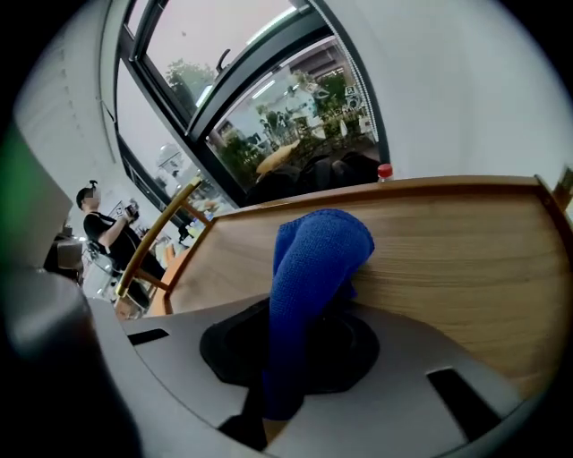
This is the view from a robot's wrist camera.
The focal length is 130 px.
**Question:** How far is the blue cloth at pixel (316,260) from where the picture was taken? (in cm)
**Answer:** 6.7 centimeters

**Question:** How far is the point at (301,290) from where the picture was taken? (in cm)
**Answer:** 6.5 centimeters

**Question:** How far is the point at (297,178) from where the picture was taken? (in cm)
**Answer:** 44.5 centimeters

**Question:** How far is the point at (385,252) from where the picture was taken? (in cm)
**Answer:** 9.2 centimeters

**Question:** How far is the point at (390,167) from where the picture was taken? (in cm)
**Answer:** 23.0 centimeters

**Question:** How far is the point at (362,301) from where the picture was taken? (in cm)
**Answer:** 8.4 centimeters

